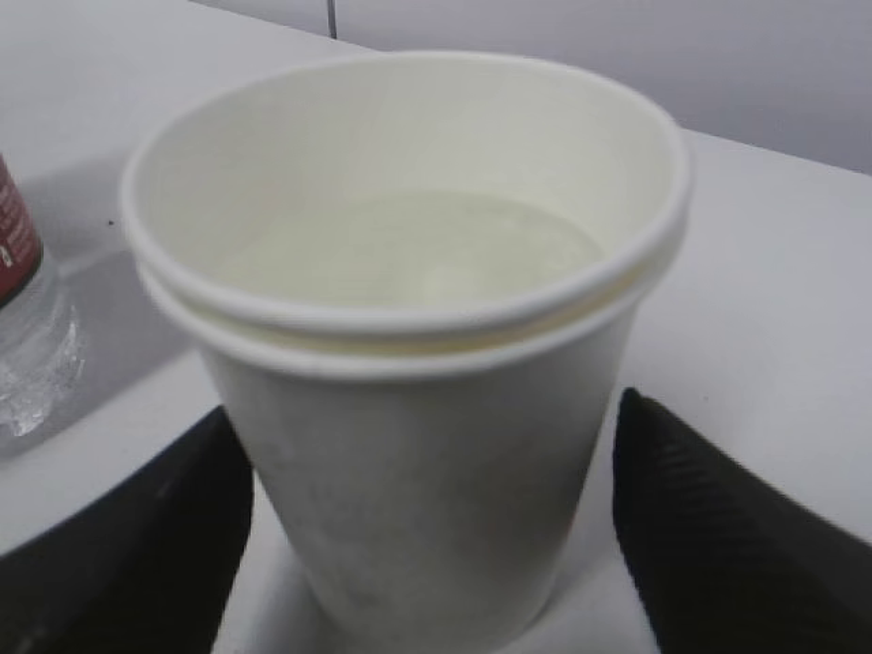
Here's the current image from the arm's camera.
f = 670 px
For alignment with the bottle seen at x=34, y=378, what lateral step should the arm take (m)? Left: 0.100 m
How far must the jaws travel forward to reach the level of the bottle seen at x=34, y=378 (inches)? About 2.0 in
